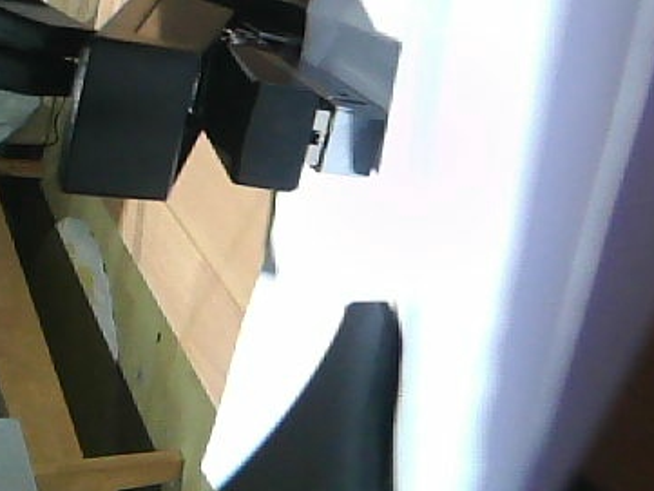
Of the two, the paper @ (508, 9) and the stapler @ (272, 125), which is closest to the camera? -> The paper
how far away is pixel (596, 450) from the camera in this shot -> Around 15.8 cm
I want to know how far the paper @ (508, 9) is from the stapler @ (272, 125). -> Around 8.9 cm
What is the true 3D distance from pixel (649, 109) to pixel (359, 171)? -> Around 10.2 cm
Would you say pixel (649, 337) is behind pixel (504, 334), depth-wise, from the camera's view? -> Yes
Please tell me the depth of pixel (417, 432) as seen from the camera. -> Around 8.6 cm
